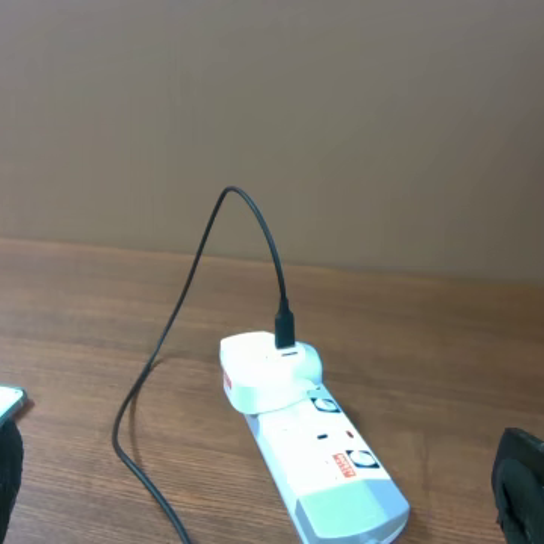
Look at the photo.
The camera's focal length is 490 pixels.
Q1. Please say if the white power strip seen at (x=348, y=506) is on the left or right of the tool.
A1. Right.

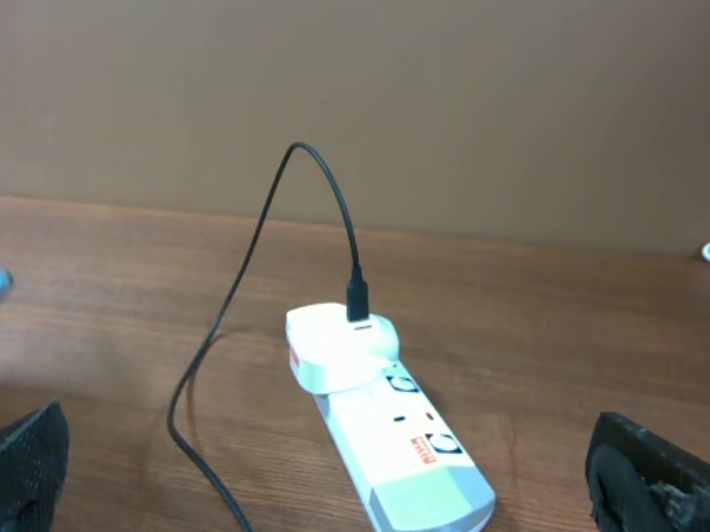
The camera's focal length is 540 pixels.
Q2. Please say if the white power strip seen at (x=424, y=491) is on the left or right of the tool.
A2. Right.

